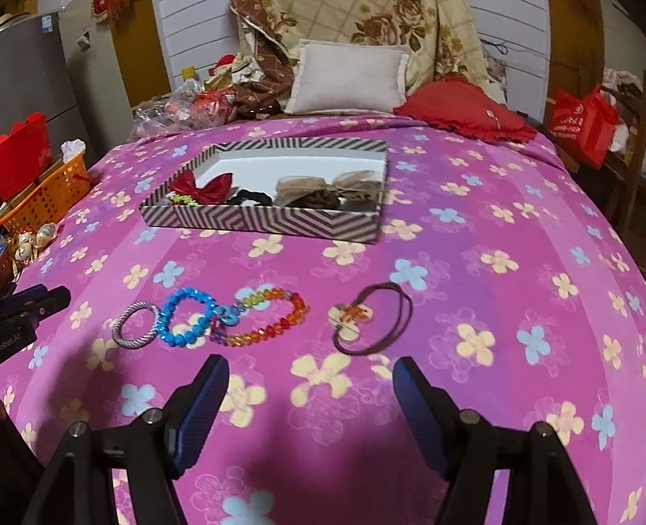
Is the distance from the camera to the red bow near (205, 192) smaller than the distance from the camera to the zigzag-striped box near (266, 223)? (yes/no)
no
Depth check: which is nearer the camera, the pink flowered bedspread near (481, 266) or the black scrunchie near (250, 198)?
It looks like the pink flowered bedspread is nearer.
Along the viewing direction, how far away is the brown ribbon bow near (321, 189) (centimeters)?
29.6 cm, roughly.
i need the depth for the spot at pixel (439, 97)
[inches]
The camera is 25.3 in from the spot at pixel (439, 97).
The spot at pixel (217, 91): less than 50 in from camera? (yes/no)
yes
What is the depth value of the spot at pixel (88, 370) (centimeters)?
It's about 18.7 cm away.
